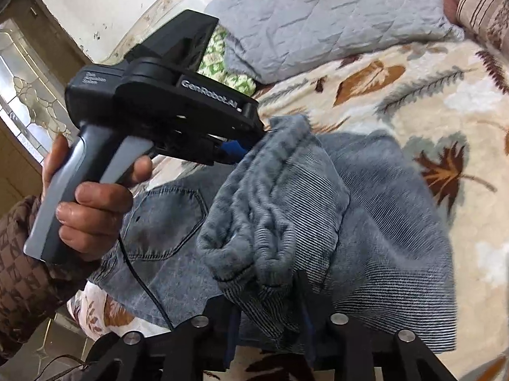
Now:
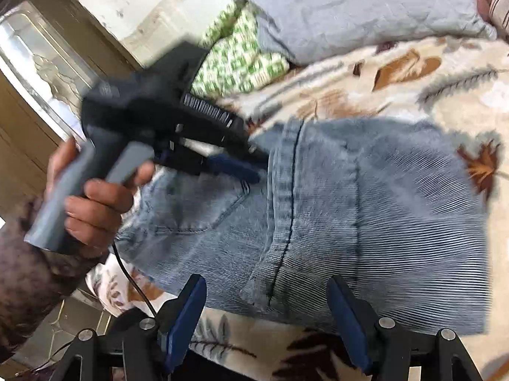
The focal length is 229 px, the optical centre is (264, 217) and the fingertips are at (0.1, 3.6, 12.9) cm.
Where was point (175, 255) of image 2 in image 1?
[140, 281]
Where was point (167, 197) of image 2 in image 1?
[133, 225]
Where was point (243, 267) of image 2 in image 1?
[201, 290]
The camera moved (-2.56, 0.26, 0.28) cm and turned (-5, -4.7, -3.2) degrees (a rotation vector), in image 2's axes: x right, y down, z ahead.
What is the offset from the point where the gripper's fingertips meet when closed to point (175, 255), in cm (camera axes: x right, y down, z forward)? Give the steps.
In image 1: (140, 281)
Lens distortion: too large to triangulate
Depth by eye ~ 24.4 cm
Right of the camera ~ -10.0 cm
Down from the camera ~ 4.3 cm
From the fingertips = (right, down, depth) - fingertips = (-10.0, 4.3, 24.4) - (0.1, 3.6, 12.9) = (-10.1, 0.7, 11.5) cm
Would closing now pinch that exact spot? no
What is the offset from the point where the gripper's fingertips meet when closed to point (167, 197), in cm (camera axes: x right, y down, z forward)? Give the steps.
In image 1: (133, 225)
Lens distortion: too large to triangulate
Depth by eye ~ 29.2 cm
Right of the camera ~ -13.2 cm
Down from the camera ~ -2.7 cm
From the fingertips = (right, down, depth) - fingertips = (-13.2, -2.7, 29.2) - (0.1, 3.6, 12.9) = (-13.3, -6.3, 16.3) cm
Would closing now pinch that exact spot? no
